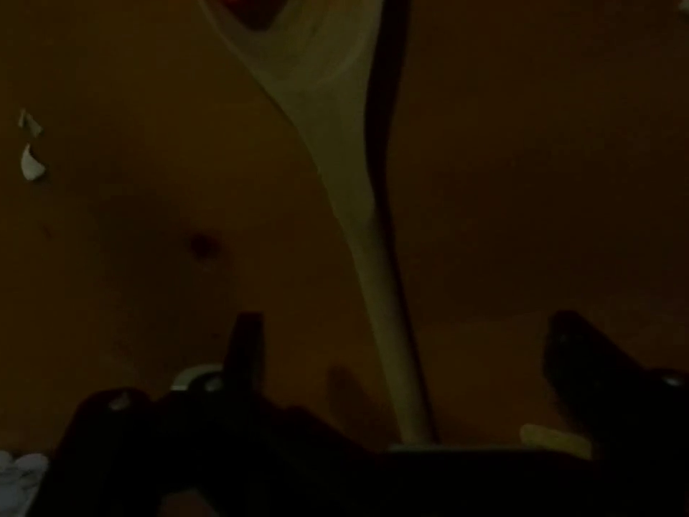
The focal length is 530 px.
distance from the wooden spoon handle at x=386, y=316 to the spot at x=8, y=388?
16.7 cm.
Of the two, the spot at x=8, y=388 and the wooden spoon handle at x=386, y=316, which one is farther back?
The spot at x=8, y=388.
Say which is nearer to the lens: the spot at x=339, y=34 or the spot at x=442, y=189.
The spot at x=339, y=34.
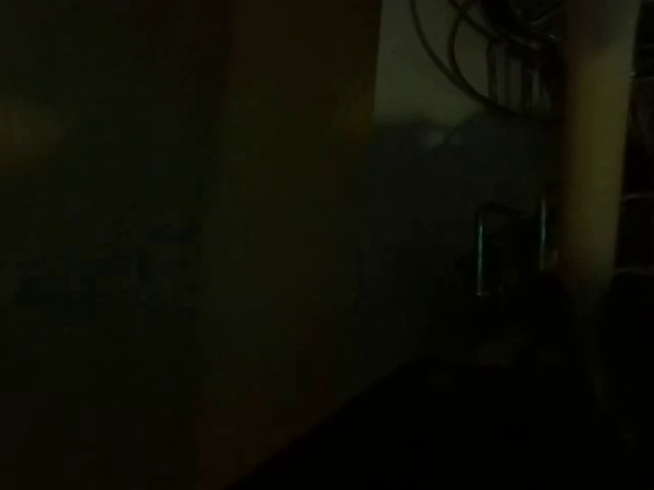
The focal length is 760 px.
distance from the spot at x=470, y=136 to the spot at x=182, y=163?
25.0 cm.
Of the two, the spot at x=101, y=337 and the spot at x=470, y=136, which one is farther back?
The spot at x=470, y=136.
Say which is nearer to the lens: the spot at x=77, y=238 or the spot at x=276, y=330.
The spot at x=77, y=238.
